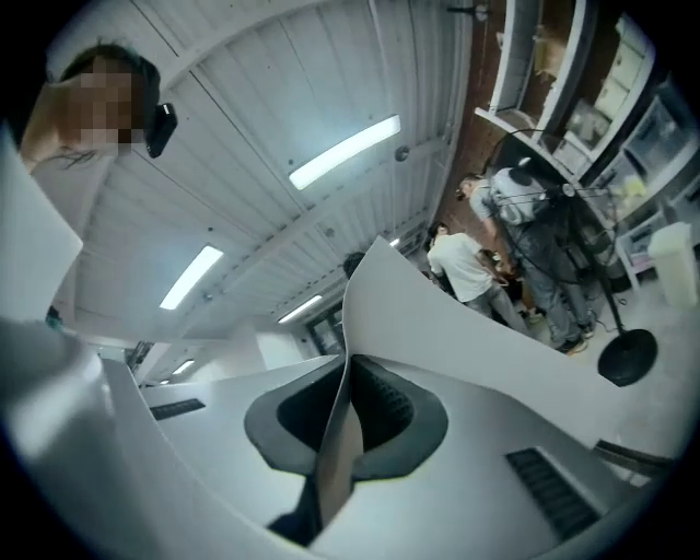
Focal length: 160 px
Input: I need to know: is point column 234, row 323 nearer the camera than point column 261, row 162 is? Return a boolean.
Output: False
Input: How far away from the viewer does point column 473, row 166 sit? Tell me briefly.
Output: Around 1.9 m.
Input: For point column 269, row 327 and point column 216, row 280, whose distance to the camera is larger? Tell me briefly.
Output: Point column 269, row 327, I'd say.
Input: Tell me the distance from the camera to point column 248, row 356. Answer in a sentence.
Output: Point column 248, row 356 sits about 3.1 m away.
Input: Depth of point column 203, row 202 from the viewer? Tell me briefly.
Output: 1.3 m from the camera.
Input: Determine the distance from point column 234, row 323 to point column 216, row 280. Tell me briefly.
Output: roughly 1.8 m
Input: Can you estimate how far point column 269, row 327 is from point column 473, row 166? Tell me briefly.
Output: 5.1 m
